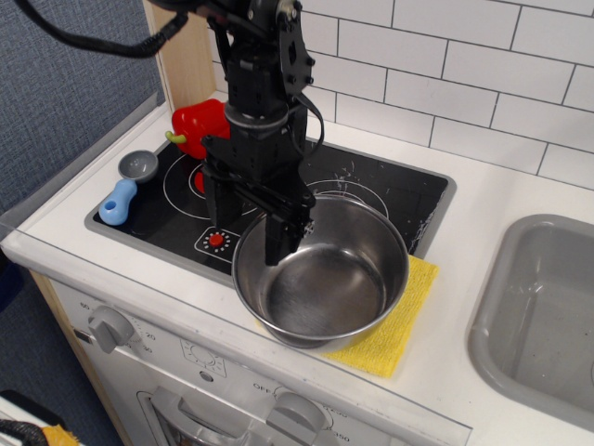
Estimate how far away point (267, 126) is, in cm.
33.5
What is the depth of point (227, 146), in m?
0.392
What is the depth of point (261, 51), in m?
0.328
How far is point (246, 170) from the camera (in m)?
0.365
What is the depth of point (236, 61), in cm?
31.9
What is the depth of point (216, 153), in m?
0.386
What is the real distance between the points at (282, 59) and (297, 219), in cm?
10.5
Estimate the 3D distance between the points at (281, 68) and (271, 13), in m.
0.034
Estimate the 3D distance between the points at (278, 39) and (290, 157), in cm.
9.5
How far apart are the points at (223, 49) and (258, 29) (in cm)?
5.1
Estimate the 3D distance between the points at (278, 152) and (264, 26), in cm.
9.6
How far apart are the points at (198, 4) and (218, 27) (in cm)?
8.2
